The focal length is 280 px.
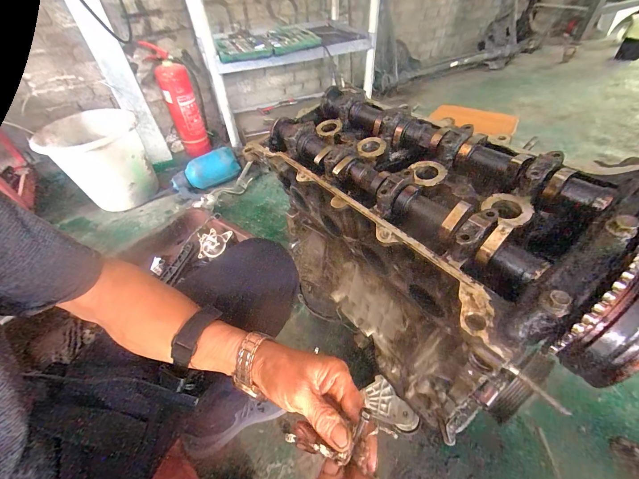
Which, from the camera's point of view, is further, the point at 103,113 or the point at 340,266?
the point at 103,113

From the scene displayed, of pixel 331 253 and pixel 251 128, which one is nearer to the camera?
pixel 331 253

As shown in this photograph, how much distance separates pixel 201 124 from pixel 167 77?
22.5 centimetres

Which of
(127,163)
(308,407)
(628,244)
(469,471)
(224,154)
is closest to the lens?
(628,244)

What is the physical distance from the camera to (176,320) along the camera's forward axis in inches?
11.97

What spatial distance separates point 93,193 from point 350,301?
109.5 cm

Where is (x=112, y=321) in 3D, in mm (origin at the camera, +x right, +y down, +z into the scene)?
(-228, 90, 304)

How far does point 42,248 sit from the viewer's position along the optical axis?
9.61 inches

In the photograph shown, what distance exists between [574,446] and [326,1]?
1.804 meters

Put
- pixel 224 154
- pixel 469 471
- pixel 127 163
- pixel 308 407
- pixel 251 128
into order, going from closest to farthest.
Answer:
pixel 308 407, pixel 469 471, pixel 127 163, pixel 224 154, pixel 251 128

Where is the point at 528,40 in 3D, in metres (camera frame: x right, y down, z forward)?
(1.525, -1.457, 2.018)

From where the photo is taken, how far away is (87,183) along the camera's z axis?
1035 mm

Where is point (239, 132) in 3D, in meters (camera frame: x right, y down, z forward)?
(-0.377, -0.506, 1.306)

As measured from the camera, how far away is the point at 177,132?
1361mm

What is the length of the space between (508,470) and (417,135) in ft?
2.076

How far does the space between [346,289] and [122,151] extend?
3.019 feet

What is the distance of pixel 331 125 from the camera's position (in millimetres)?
412

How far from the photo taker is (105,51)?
949 mm

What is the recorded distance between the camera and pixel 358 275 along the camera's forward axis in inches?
20.62

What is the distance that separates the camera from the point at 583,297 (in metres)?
0.174

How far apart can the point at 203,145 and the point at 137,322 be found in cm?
129.2

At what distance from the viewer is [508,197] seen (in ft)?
0.852

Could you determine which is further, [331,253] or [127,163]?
[127,163]
